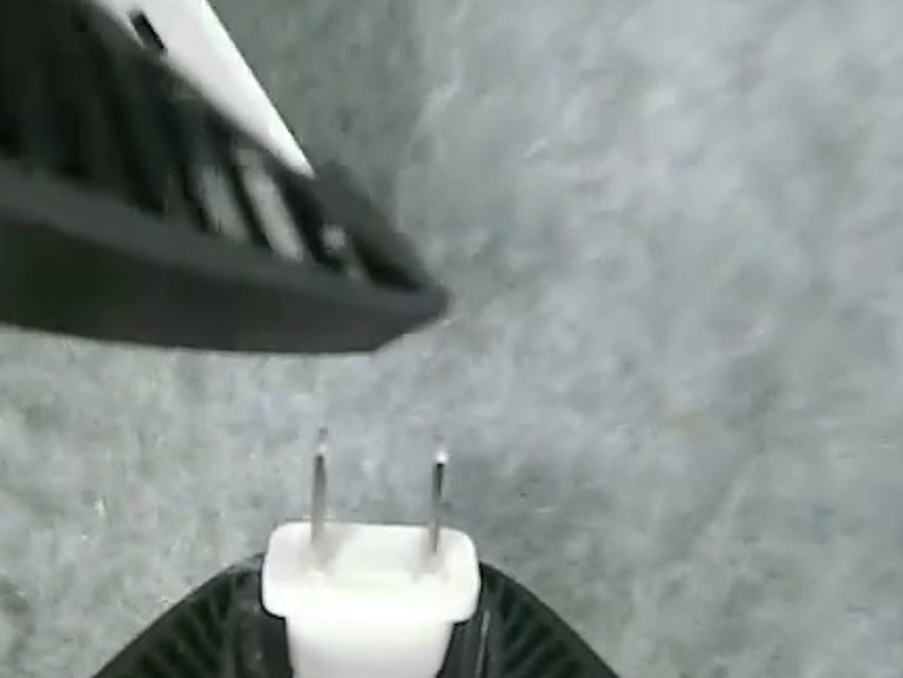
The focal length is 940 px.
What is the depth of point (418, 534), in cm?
12.6
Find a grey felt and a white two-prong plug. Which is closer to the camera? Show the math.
Grey felt: pixel (731, 183), depth ≈ 16.9 cm
White two-prong plug: pixel (368, 597), depth ≈ 11.8 cm
Depths: 11.8 < 16.9
Closer to the camera: white two-prong plug
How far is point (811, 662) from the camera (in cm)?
20.5
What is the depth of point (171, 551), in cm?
17.0
